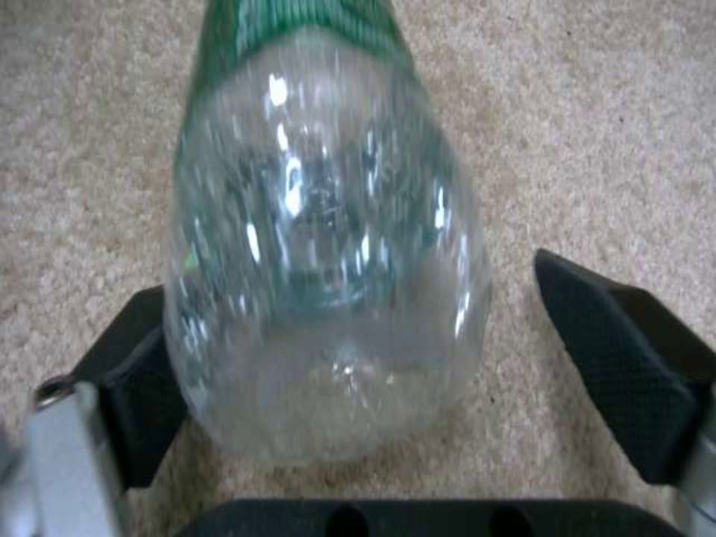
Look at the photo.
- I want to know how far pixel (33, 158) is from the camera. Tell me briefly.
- About 14.0 centimeters.
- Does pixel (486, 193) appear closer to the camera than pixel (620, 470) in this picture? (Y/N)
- N.
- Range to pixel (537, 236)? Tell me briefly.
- The camera is 14.7 centimeters from pixel (537, 236).
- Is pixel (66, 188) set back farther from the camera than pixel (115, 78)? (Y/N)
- N.
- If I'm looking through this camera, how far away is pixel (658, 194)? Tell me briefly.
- That's 16.2 centimeters.
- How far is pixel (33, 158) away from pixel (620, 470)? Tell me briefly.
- Looks like 23.0 centimeters.
